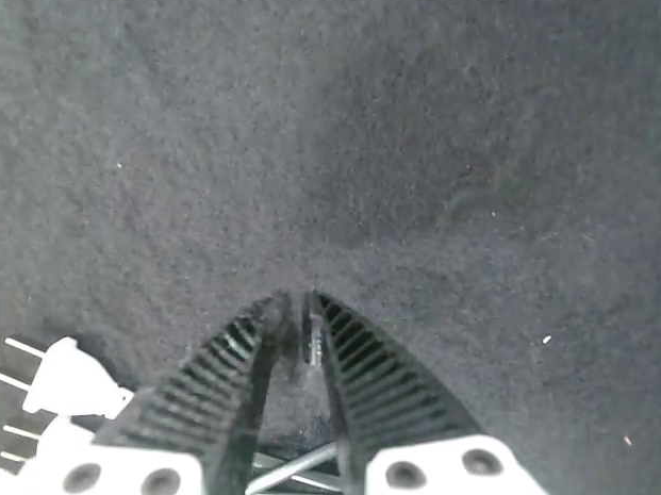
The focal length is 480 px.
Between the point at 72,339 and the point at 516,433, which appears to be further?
the point at 72,339

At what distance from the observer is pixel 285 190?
0.448 ft

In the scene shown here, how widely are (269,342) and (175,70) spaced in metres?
0.08

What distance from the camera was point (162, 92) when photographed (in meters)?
0.14

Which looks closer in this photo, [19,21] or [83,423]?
[19,21]

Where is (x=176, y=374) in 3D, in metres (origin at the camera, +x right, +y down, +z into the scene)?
(-0.031, 0.025, 0.097)

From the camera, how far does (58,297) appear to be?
16.3 centimetres

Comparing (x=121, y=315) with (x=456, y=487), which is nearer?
(x=456, y=487)

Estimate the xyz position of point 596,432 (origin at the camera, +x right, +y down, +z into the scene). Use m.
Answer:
(0.074, 0.052, 0.137)

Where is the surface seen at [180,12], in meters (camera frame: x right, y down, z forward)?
(-0.041, -0.064, 0.130)

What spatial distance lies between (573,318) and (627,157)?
0.141 ft

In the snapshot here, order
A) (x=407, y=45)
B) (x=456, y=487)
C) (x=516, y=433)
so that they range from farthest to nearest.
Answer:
(x=516, y=433) > (x=407, y=45) > (x=456, y=487)

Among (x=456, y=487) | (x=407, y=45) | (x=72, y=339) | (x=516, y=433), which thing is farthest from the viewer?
(x=72, y=339)

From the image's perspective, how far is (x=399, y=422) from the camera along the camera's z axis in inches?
3.42

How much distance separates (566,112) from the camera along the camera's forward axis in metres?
0.12

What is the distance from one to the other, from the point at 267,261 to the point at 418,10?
78 mm

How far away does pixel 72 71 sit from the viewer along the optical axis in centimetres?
14.1

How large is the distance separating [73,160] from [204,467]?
11.1 cm

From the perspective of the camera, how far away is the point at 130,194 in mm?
147

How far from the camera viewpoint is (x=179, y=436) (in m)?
0.08

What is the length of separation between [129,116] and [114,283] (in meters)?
0.05

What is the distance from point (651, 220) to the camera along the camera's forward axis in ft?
0.39

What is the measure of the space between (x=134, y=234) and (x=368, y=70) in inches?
3.40
